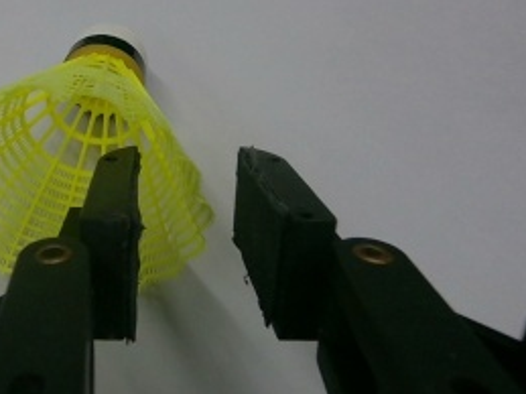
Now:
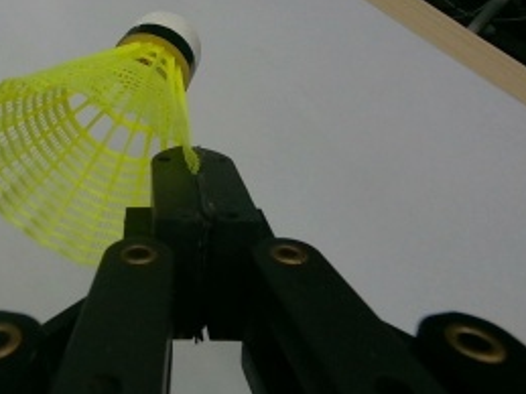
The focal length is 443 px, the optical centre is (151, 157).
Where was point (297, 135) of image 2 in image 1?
[391, 21]
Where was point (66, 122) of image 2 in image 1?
moved
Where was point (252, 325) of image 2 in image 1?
on the gripper
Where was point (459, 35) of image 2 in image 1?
out of view
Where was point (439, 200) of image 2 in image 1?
out of view
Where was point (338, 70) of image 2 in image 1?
out of view
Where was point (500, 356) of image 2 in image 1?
on the gripper
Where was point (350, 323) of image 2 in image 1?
on the gripper
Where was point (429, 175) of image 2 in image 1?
out of view
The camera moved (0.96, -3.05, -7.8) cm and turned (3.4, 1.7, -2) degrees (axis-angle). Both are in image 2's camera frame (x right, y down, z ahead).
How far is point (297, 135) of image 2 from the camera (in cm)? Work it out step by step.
Same point in image 1: (391, 21)
Lens distortion: small
With the camera's turn undone = (391, 21) rotated by (-3.4, -1.7, 2) degrees = (375, 59)
Shift in x = 375 - 297 = 78 px
Pixels from centre = 375 - 151 = 224 px
Depth = (focal length * move right - pixels from centre * move ahead) / shift = (443 * 0.96 - 224 * (-7.8)) / 78 = (425.28 - (-1747.2)) / 78 = 2172.48 / 78 = 27.9 cm
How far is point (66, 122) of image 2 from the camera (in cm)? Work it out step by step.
Same point in image 1: it moved, so can't triangulate
Depth by eye ~ 16.4 cm
